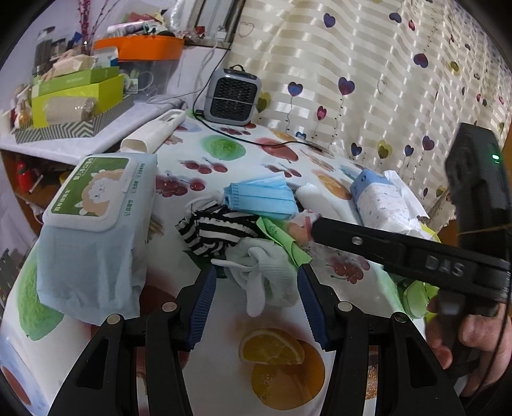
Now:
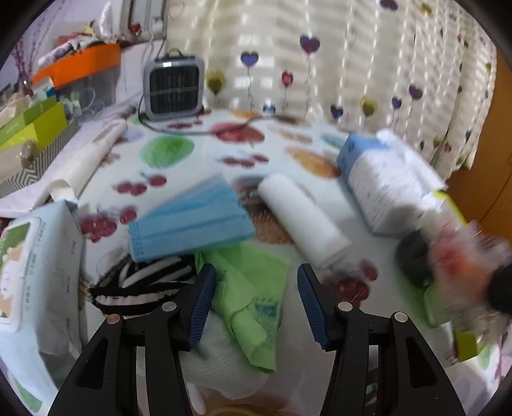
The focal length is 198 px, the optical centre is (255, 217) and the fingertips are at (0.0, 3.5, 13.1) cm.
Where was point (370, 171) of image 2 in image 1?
[374, 196]
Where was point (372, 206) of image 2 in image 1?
[371, 220]
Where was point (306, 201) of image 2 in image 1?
[330, 208]
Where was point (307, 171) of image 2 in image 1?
[328, 190]
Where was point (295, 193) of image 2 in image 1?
[324, 200]
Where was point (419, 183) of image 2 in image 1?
[408, 210]
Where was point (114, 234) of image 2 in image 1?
[184, 195]
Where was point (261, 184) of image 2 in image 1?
[300, 189]
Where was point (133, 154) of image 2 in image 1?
[194, 142]
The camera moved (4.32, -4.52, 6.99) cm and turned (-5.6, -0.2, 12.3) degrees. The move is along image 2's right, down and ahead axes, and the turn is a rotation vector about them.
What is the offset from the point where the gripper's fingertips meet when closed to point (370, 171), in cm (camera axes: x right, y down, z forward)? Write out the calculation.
In image 1: (374, 196)
Lens distortion: too large to triangulate
Depth by eye ≈ 19.2 cm
Right of the camera ≈ 13.0 cm
Down from the camera ≈ -5.2 cm
From the fingertips = (right, down, depth) - fingertips = (13.0, -5.2, 19.2) - (0.0, 3.5, 13.1) = (13.0, -8.7, 6.1) cm
Would closing now pinch that exact spot? no
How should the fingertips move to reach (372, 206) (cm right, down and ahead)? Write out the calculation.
In image 1: (371, 220)
Lens distortion: too large to triangulate
Depth by eye ≈ 18.8 cm
Right of the camera ≈ 12.7 cm
Down from the camera ≈ -1.2 cm
From the fingertips = (right, down, depth) - fingertips = (12.7, -1.2, 18.8) - (0.0, 3.5, 13.1) = (12.7, -4.7, 5.7) cm
Would closing now pinch that exact spot? no
